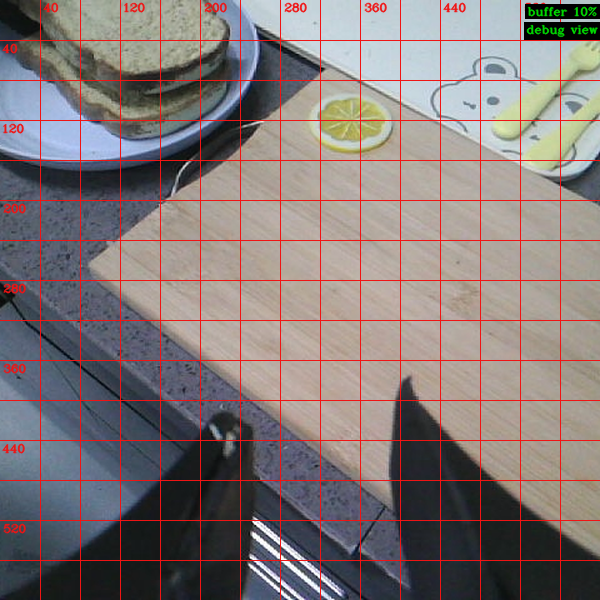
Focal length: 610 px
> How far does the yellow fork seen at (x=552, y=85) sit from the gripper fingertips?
0.440 m
